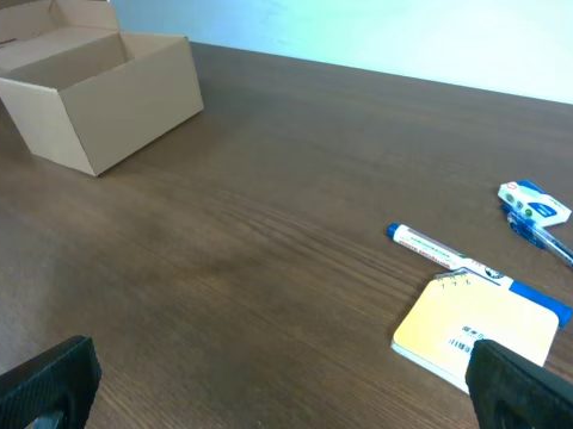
Which lateral direction should the box near <94, 84> be displaced in so that it is horizontally centred in the frame, the camera remaining stationary?
A. left
B. right
B
quick one: in the image, would the box near <94, 84> go down or up to get to the notepad?
A. up
B. down
B
Which horizontal direction does the notepad take toward the box near <94, 84> in this image, right or left?
A. right
B. left
B
